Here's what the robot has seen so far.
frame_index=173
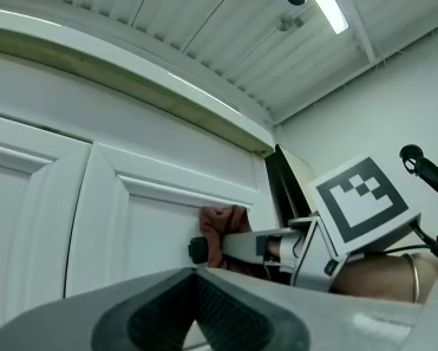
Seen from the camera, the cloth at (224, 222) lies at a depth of 0.20 metres.
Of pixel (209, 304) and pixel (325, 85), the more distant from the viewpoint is pixel (325, 85).
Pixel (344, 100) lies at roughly 2.35 metres from the camera.
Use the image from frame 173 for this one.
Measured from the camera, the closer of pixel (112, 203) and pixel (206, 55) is pixel (112, 203).
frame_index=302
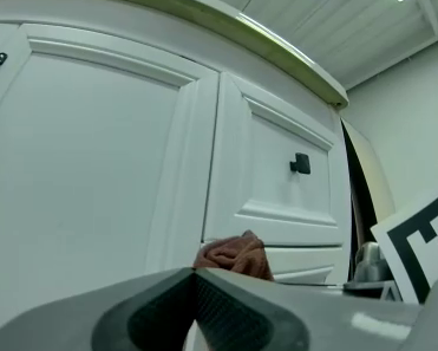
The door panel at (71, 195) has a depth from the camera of 0.12 metres.
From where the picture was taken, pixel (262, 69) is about 0.30 metres away.
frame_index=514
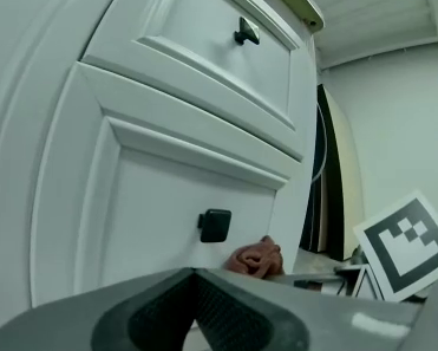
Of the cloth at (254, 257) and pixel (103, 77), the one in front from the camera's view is pixel (103, 77).
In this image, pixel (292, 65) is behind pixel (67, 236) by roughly 0.17 metres.
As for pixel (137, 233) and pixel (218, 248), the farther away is pixel (218, 248).
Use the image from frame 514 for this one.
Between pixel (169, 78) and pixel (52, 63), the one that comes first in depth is pixel (52, 63).
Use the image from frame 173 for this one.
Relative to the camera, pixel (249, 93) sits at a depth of 2.71 metres.
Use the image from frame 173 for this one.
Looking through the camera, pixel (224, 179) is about 0.30 metres away.
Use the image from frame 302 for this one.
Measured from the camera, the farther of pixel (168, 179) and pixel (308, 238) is pixel (308, 238).
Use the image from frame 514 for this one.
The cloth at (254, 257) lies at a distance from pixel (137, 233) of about 0.13 metres.
